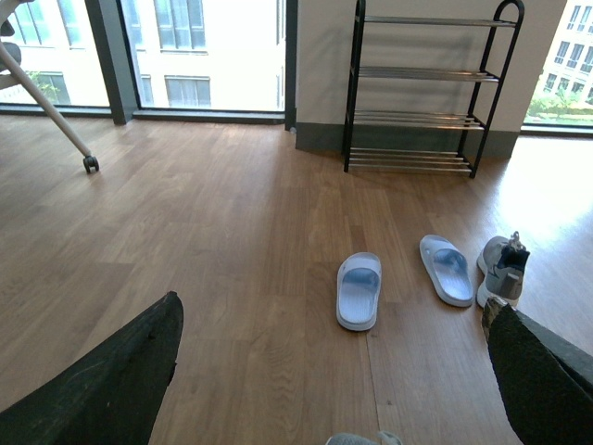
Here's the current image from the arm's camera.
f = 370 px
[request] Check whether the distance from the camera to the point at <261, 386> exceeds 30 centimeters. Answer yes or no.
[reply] yes
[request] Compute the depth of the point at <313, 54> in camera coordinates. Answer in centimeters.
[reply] 143.6 centimeters
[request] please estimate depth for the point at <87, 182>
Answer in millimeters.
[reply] 1302 millimeters
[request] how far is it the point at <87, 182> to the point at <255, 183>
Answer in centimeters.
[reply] 59.6 centimeters
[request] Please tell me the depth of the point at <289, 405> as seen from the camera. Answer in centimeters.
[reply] 61.3 centimeters
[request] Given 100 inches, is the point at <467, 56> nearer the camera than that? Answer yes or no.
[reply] yes
